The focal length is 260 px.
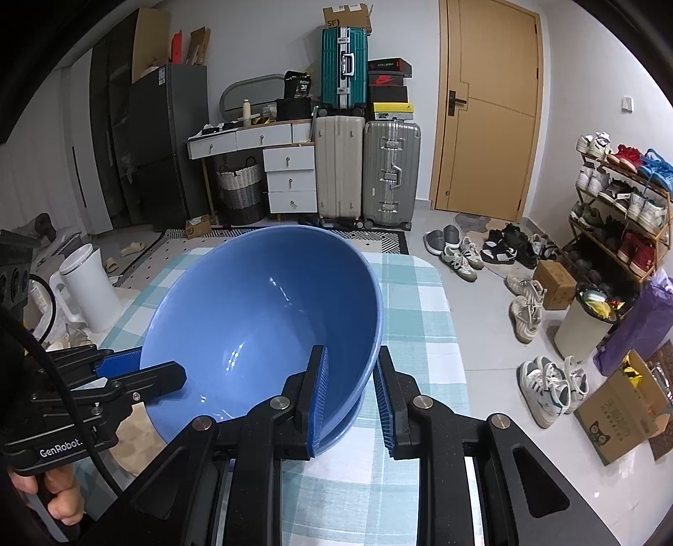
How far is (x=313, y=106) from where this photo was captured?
1.53 m

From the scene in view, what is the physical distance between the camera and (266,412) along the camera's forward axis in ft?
0.24

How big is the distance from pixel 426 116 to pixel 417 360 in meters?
2.20

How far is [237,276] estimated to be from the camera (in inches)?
8.22

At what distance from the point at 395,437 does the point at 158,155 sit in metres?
2.56

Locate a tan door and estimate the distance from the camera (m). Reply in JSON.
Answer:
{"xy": [487, 105], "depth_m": 1.608}

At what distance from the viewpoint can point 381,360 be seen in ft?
0.35

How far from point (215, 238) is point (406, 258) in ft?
5.67

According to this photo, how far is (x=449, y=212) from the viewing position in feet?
7.49

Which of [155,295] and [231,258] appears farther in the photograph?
[155,295]

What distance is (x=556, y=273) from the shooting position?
3.909ft

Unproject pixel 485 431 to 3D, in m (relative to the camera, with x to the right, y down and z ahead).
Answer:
(0.043, 0.045, 0.064)

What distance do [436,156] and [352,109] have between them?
95.2 centimetres

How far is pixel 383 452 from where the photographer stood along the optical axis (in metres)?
0.29

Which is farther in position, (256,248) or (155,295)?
(155,295)

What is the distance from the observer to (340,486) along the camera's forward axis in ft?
0.85

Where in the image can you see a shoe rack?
[630, 223]

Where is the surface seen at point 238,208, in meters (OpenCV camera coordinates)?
(-0.904, -0.671, 1.916)

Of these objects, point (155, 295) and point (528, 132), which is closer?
point (155, 295)
